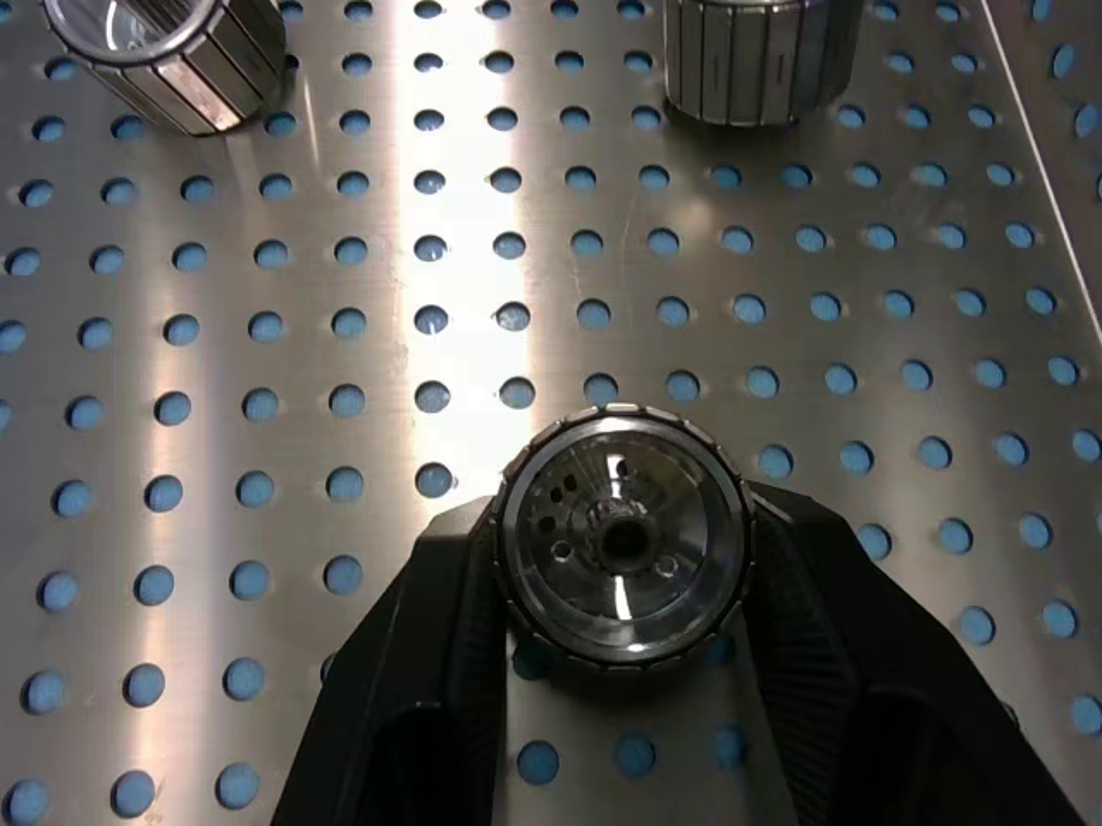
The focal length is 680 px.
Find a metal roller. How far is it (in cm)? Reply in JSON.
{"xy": [748, 61], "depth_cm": 12.4}
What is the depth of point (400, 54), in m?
0.146
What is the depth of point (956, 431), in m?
0.121
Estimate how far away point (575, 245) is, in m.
0.132
